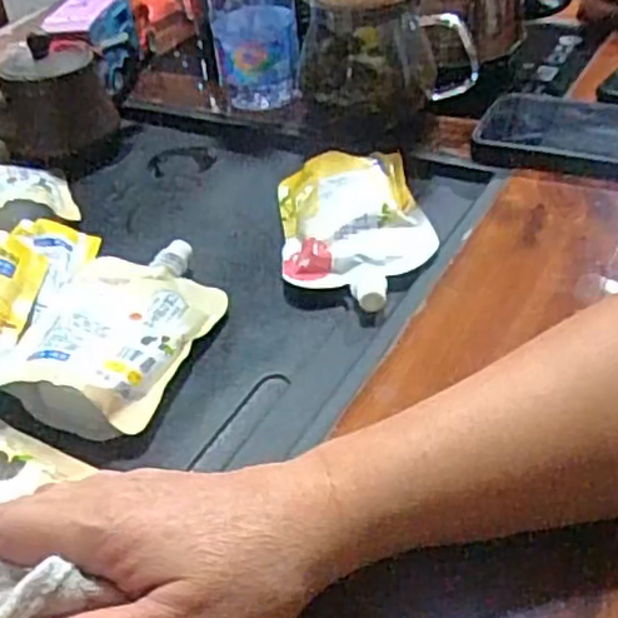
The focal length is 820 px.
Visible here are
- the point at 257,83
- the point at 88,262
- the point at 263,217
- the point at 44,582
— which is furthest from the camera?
the point at 257,83

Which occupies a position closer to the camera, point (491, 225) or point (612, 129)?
point (491, 225)

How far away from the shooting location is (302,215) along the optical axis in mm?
518

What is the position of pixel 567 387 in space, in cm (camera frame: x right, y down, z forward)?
(9.6, 2.9, 30.3)

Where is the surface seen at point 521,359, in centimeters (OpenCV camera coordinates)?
(8.4, 2.0, 32.4)

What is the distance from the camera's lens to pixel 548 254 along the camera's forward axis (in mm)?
472

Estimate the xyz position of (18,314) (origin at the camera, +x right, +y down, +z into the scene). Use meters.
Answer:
(-0.163, 0.003, 0.453)

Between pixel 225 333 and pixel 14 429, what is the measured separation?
12.7 cm

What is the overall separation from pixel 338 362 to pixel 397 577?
148mm

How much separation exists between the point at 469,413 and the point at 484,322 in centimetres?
14.1

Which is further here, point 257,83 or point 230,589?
point 257,83

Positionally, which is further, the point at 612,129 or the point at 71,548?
the point at 612,129

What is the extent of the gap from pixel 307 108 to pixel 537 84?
0.198 meters

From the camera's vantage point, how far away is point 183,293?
47.6 centimetres

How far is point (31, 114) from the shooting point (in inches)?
23.93

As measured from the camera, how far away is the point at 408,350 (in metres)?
0.419

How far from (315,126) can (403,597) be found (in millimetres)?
386

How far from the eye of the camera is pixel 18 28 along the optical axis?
824mm

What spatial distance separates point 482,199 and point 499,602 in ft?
0.979

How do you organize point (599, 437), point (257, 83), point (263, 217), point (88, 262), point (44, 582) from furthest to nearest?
point (257, 83) > point (263, 217) > point (88, 262) > point (599, 437) > point (44, 582)

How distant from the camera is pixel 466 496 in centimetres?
28.6

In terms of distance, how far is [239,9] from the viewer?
2.044 ft

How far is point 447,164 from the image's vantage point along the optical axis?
575 millimetres
